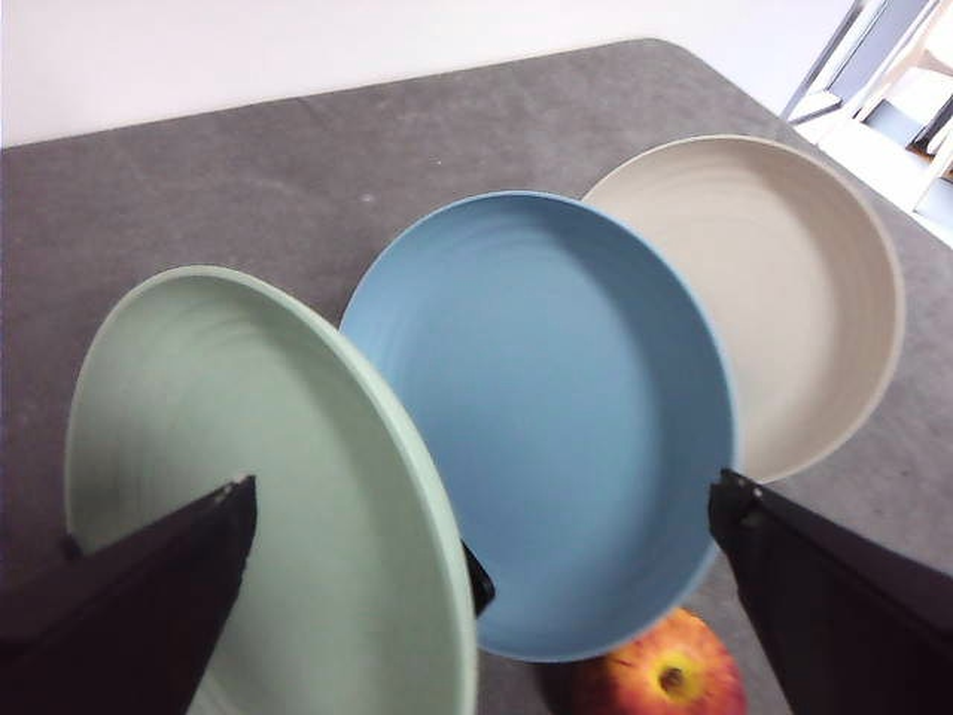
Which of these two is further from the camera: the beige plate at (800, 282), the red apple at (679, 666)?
beige plate
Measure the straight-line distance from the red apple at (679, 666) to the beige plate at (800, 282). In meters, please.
0.222
